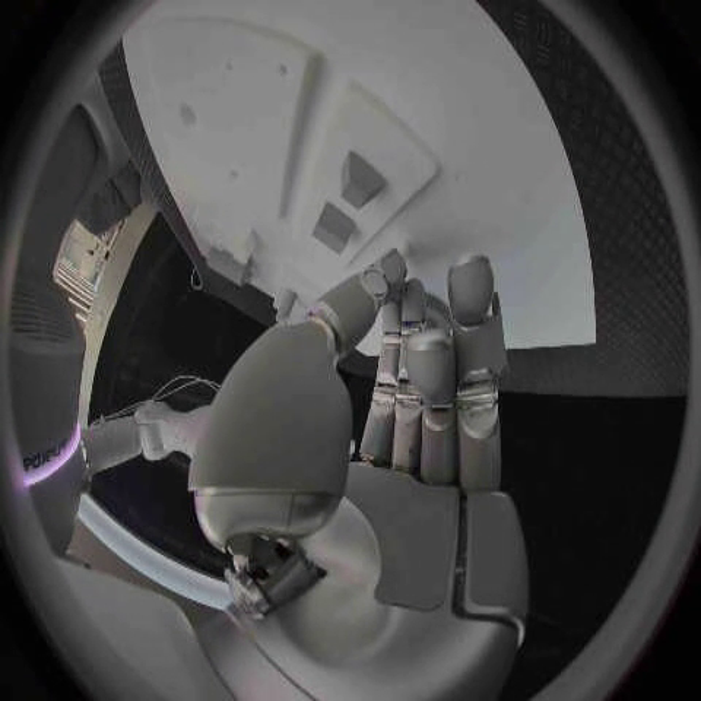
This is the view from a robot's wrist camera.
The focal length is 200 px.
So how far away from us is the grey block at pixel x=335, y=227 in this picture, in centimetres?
Its depth is about 11.0 centimetres.
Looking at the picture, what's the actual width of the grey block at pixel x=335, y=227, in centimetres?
Looks like 2.1 centimetres.
